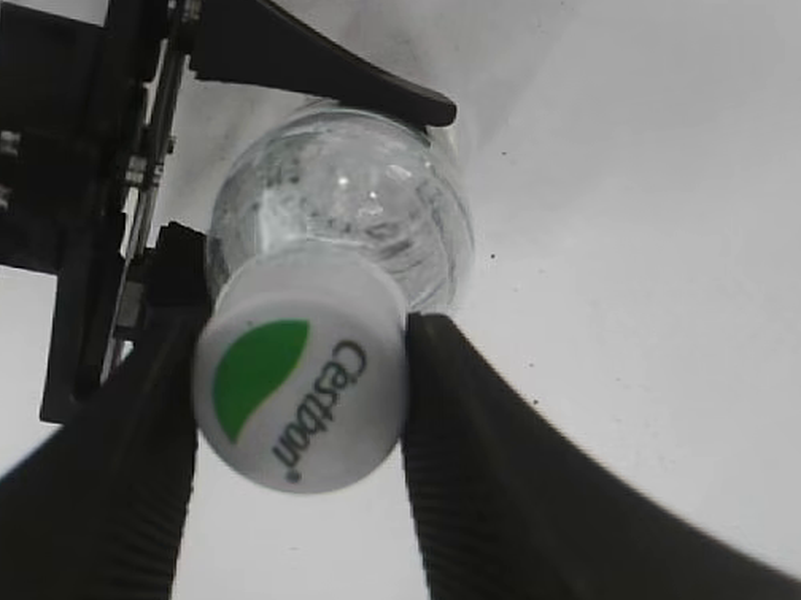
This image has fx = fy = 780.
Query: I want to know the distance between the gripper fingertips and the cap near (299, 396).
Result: The fingertips are 1.7 cm from the cap near (299, 396).
